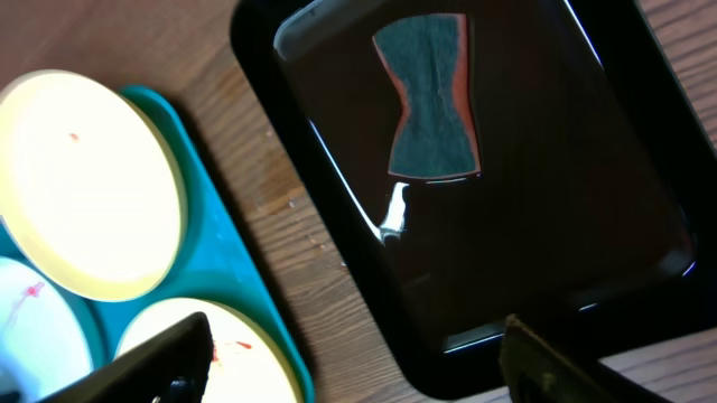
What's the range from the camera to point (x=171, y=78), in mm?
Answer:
About 281 mm.
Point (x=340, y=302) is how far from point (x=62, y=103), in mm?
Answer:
That's roughly 266 mm.
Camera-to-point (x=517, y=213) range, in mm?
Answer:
Depth: 223 mm.
